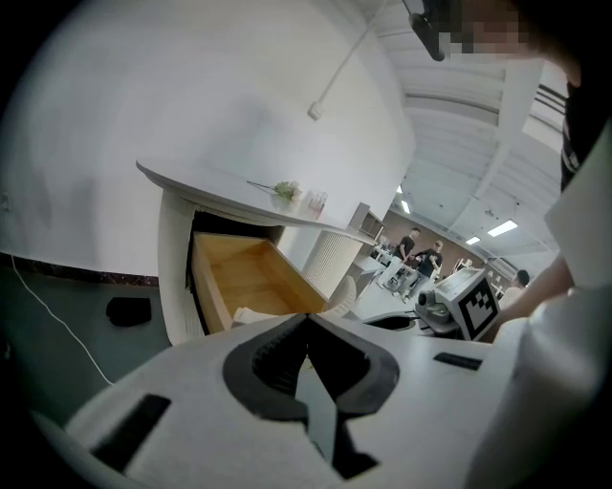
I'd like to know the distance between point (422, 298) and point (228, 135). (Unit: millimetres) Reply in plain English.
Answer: In the real scene, point (422, 298) and point (228, 135) are separated by 915 millimetres, point to point.
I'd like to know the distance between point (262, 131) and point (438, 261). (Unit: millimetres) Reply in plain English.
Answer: In the real scene, point (262, 131) and point (438, 261) are separated by 4241 millimetres, point to point.
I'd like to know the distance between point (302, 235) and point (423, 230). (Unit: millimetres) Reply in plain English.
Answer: In the real scene, point (302, 235) and point (423, 230) are separated by 5846 millimetres, point to point.
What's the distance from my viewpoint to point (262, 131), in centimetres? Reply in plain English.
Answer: The camera is separated from point (262, 131) by 64.6 centimetres.
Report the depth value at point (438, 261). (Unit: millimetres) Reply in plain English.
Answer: Seen from the camera, point (438, 261) lies at a depth of 2823 millimetres.
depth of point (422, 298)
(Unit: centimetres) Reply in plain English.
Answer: From where the picture was taken, point (422, 298) is about 17.6 centimetres away.
